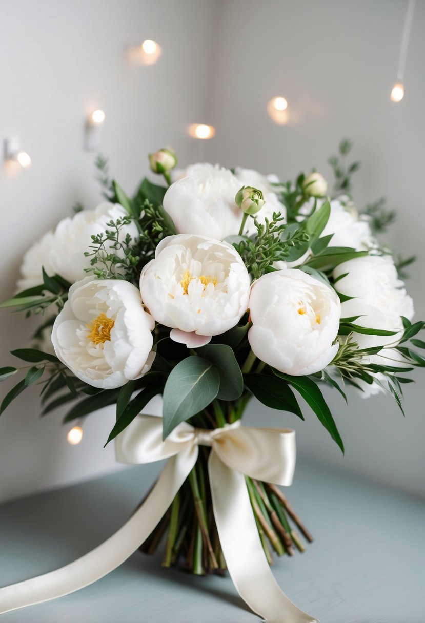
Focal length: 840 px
<question>For the surface at [281, 34] and the white peony bloom with yellow center seen at [195, 286], whose distance to the camera is larger? Format: JSON</question>
<answer>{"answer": "surface at [281, 34]"}</answer>
<question>How far away from the viewer does the bouquet stem bundle sit in centimeters? Format: JSON</question>
<answer>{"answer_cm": 73.8}</answer>
<question>How far into the scene is the white peony seen at [375, 309], counting from the camera in centimeters? Format: JSON</question>
<answer>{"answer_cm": 70.6}</answer>
<question>the camera and the small green leaf sprig seen at [268, 245] less than 40 centimeters apart? Format: JSON</question>
<answer>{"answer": false}</answer>
<question>Answer this for the image: the surface at [203, 427] closer to the camera than the green leaf seen at [314, 402]? Format: JSON</question>
<answer>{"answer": false}</answer>
